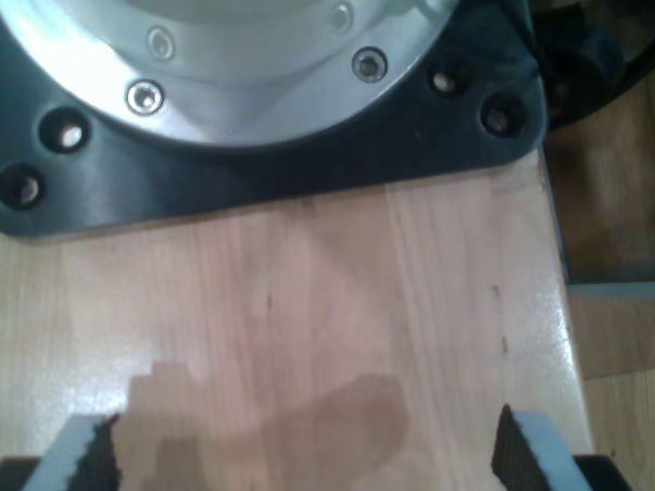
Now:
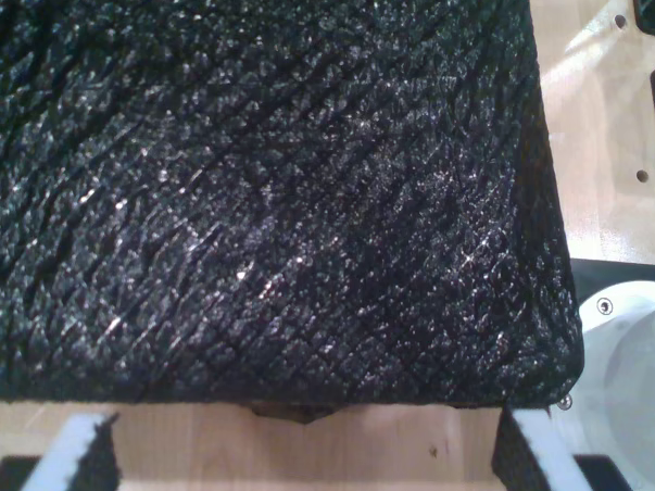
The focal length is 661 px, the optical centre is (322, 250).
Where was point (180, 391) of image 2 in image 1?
out of view
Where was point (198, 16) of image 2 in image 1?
out of view
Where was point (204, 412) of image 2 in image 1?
out of view
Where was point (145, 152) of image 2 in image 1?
out of view
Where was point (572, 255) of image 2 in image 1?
out of view
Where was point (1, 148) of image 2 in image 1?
out of view
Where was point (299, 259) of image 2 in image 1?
out of view
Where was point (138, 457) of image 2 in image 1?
out of view
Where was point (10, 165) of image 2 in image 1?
out of view
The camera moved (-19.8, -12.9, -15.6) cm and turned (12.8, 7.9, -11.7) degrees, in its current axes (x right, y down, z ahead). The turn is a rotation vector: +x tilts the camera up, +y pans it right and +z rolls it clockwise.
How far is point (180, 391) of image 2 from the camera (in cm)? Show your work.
In image 1: out of view, so can't triangulate
Estimated depth ≈ 20.7 cm
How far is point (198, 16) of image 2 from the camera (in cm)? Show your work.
In image 1: out of view, so can't triangulate
Estimated depth ≈ 24.2 cm
